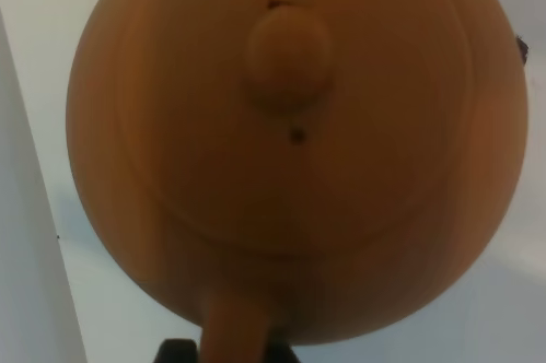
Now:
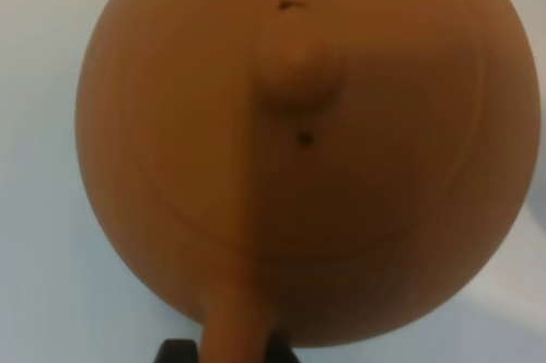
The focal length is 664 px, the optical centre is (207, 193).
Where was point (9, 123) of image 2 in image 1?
out of view
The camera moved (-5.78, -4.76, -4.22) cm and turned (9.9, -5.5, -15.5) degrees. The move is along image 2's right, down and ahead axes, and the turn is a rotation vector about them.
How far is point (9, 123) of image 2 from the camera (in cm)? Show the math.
Match in image 1: out of view, so can't triangulate
Estimated depth ≈ 26.2 cm
